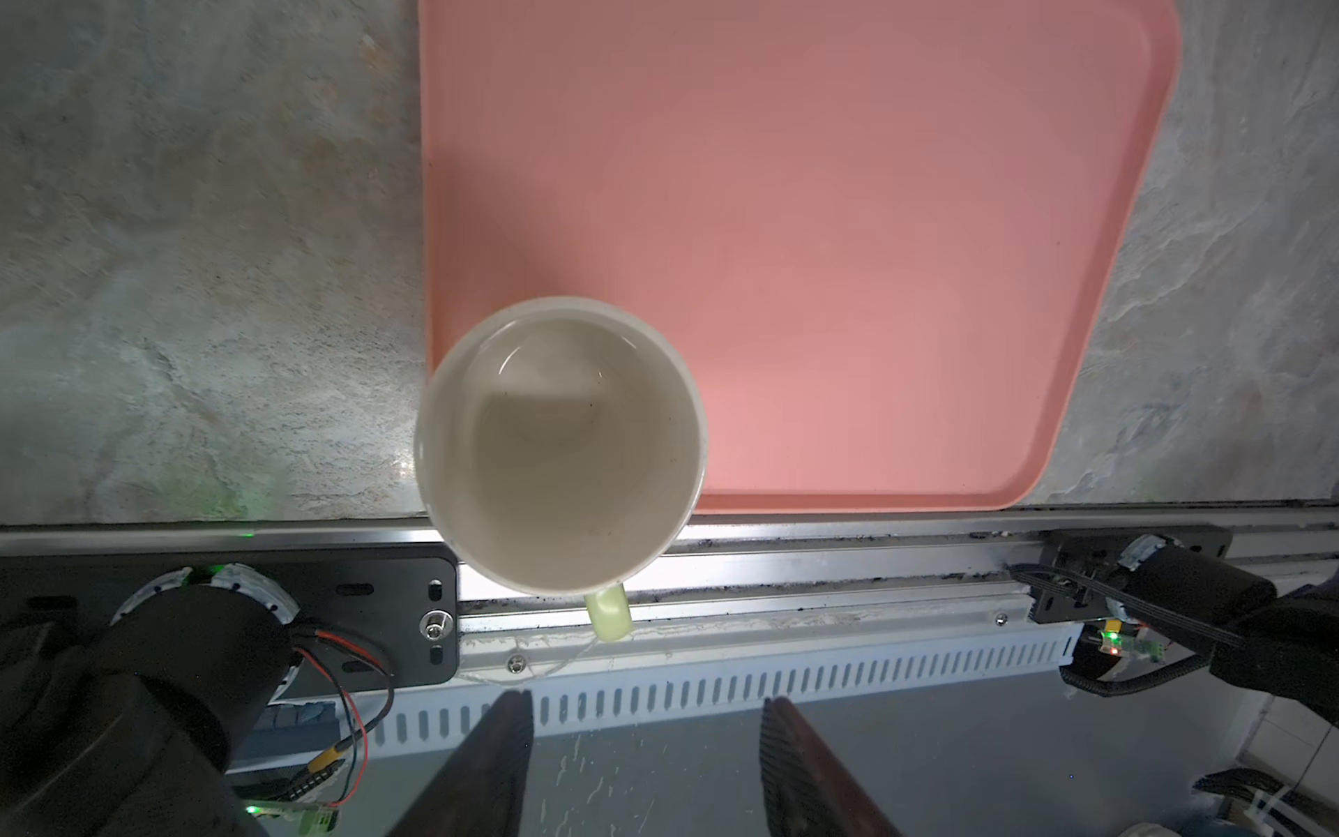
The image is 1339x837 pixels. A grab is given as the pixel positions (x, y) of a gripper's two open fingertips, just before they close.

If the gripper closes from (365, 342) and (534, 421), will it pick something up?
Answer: Yes

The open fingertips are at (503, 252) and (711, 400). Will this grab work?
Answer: Yes

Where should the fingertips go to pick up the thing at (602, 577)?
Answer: [[414, 334], [693, 351]]

